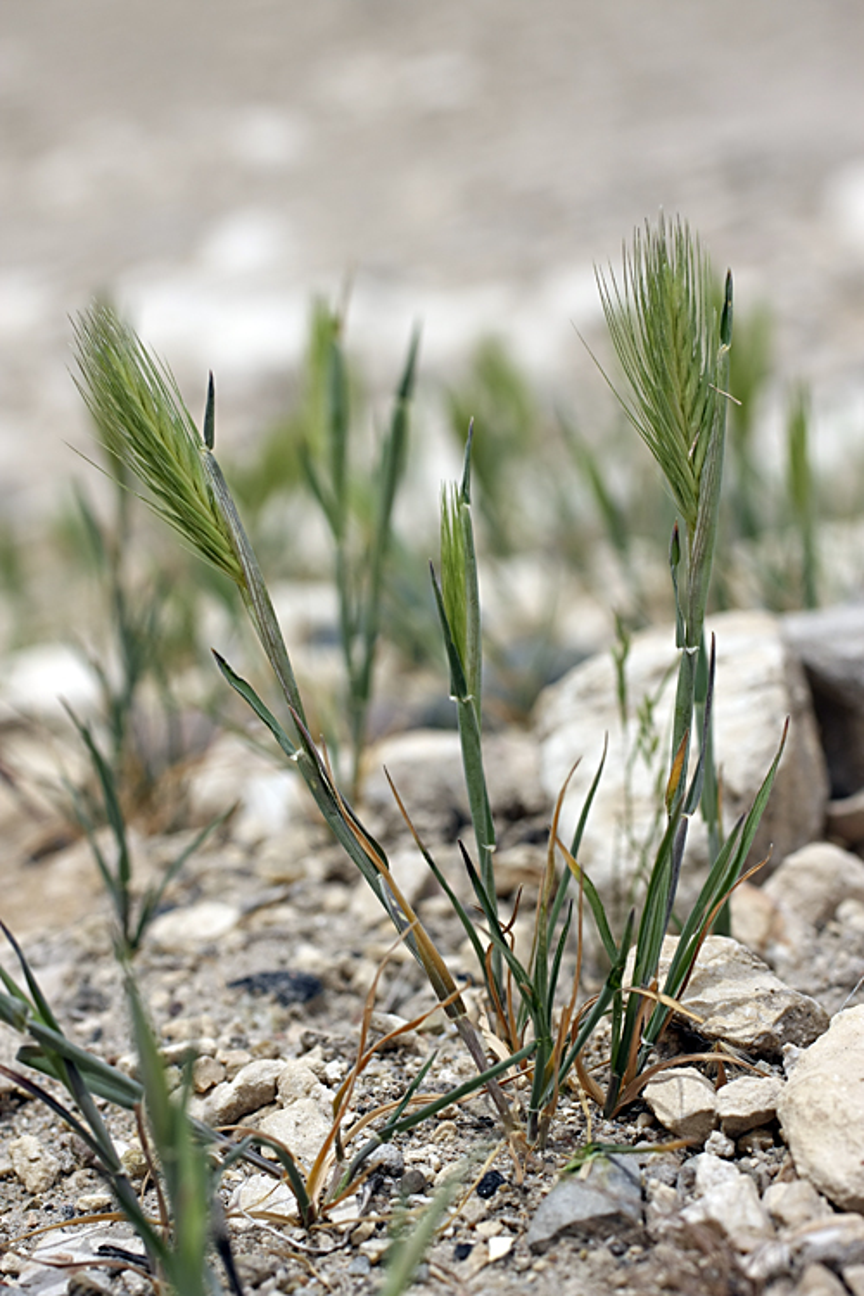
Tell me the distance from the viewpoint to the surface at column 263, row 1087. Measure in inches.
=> 11.7 inches from the camera.
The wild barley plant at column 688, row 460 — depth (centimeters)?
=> 24.8 centimeters or so.
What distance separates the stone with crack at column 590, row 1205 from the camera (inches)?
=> Looks like 9.7 inches.
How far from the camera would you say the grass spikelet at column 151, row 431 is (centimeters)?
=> Looks like 24.1 centimeters.
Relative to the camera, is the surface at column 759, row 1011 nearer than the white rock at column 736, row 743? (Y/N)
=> Y
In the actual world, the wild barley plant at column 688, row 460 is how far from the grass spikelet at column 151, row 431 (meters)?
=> Just about 0.092 meters.
